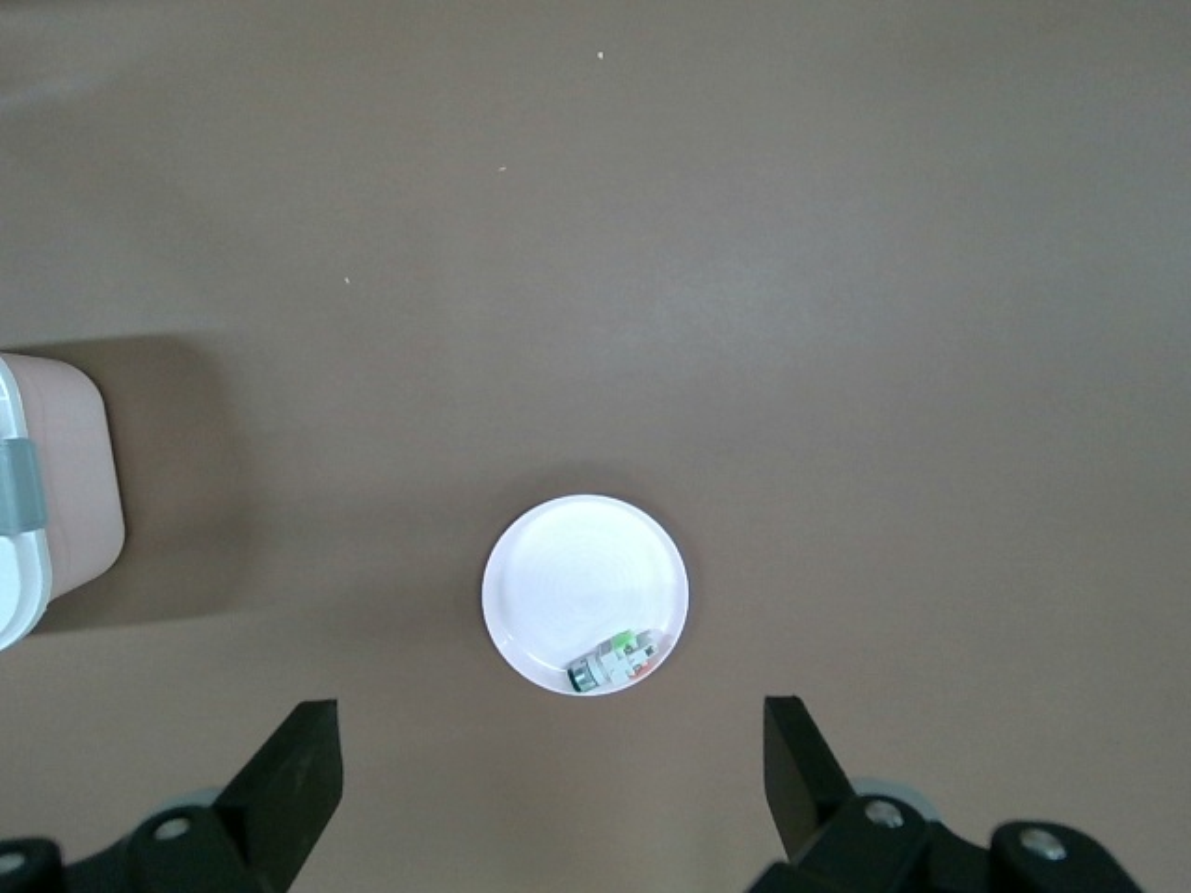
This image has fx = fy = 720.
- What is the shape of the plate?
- Round
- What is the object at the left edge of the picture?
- A pale lidded container
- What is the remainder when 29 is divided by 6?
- Five
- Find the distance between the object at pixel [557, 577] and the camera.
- 657 mm.
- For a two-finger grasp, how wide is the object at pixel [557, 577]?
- 187 mm.
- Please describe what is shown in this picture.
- Two black gripper fingers extend over a plain brownish-grey surface holding a round white plate with a small cylindrical item on it, while a pale container with a grey-blue clasp is partly visible at the left.
